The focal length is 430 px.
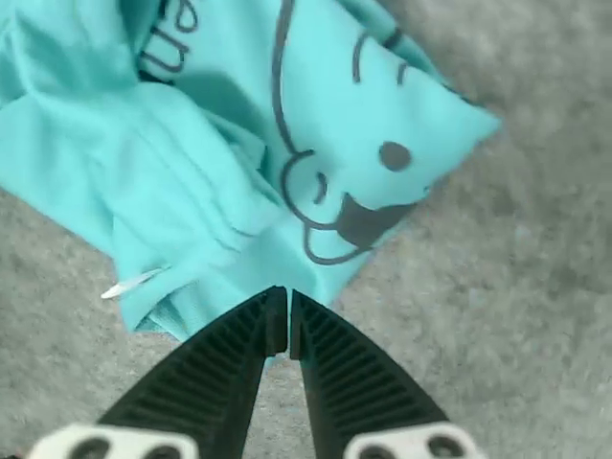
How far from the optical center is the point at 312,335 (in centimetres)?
11.1

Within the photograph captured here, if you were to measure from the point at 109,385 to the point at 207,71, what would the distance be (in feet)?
0.551

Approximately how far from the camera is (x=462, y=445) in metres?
0.073

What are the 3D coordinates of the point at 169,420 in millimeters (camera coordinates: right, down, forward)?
(-25, 35, 81)

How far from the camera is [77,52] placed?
5.99 inches

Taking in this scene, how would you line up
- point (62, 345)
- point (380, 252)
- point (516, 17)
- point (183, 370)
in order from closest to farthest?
point (183, 370) < point (516, 17) < point (380, 252) < point (62, 345)

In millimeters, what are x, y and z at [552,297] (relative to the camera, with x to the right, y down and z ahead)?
(110, 30, 191)

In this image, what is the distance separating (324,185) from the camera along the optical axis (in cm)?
16.4

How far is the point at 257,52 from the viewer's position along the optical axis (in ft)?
0.517

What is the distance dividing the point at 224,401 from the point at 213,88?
11.8 centimetres

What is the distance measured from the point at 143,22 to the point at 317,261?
4.22 inches

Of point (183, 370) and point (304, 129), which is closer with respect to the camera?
point (183, 370)

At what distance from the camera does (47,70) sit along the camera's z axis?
0.154m

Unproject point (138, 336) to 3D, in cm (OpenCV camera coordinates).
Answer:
(-8.1, 5.2, 21.3)

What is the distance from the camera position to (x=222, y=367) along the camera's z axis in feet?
0.318

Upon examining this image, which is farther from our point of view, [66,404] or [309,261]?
[66,404]

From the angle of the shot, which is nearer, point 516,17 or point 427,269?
point 516,17

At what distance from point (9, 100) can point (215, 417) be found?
15.1 centimetres

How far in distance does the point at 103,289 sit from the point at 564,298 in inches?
8.20

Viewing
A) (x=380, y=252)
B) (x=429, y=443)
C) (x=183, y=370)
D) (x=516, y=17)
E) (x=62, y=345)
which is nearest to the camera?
(x=429, y=443)

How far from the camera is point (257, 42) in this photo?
0.511 ft

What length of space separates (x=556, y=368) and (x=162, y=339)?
19.3cm

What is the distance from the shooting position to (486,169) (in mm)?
168
